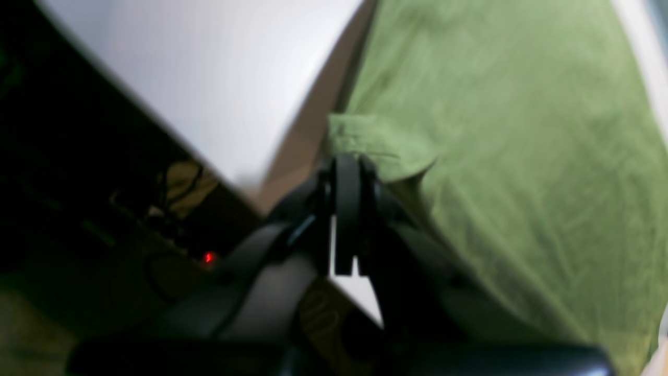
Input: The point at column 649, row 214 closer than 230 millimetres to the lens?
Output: no
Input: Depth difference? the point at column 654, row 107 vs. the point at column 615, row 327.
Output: 62 millimetres
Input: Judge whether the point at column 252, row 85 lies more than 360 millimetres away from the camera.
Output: no
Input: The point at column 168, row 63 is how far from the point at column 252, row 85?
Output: 42 millimetres
